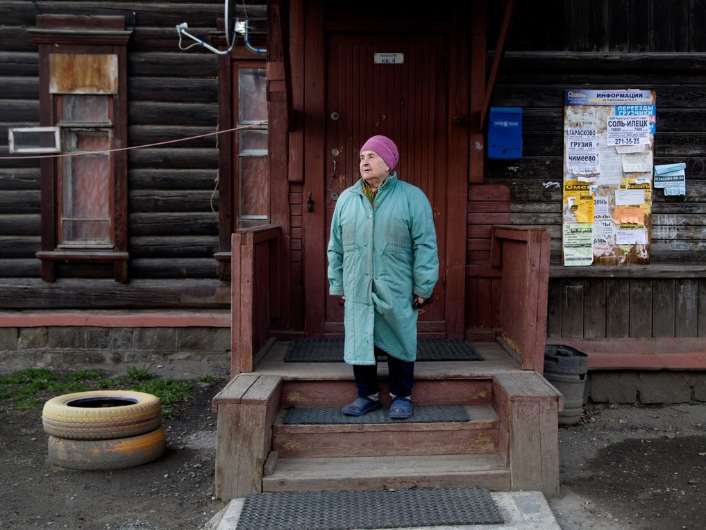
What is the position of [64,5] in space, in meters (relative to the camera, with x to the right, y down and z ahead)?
(-3.10, -2.79, 7.90)

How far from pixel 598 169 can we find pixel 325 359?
2.90 meters

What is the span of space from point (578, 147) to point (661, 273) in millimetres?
1283

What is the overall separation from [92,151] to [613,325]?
5646 mm

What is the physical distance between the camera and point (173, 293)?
7991mm

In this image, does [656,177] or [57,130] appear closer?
[656,177]

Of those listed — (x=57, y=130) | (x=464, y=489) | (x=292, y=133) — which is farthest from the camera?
(x=57, y=130)

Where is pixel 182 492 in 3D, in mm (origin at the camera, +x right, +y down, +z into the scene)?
(-1040, 1393, 4500)

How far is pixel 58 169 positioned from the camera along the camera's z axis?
808 cm

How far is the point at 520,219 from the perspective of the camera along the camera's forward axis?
20.3 ft

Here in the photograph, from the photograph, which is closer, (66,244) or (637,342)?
(637,342)

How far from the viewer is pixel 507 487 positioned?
427 cm

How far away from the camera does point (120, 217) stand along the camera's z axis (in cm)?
802

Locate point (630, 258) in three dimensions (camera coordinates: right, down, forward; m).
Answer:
(2.38, -0.05, 6.32)

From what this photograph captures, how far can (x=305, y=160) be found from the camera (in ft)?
19.8

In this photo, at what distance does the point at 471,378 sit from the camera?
16.0 ft

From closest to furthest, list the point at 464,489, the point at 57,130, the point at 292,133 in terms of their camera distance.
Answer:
the point at 464,489 < the point at 292,133 < the point at 57,130

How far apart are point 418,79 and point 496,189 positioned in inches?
43.6

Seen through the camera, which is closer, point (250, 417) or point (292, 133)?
point (250, 417)

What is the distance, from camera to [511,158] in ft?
19.9

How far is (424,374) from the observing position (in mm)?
4883

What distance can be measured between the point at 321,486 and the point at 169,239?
4535mm

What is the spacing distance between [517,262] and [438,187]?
1.10m
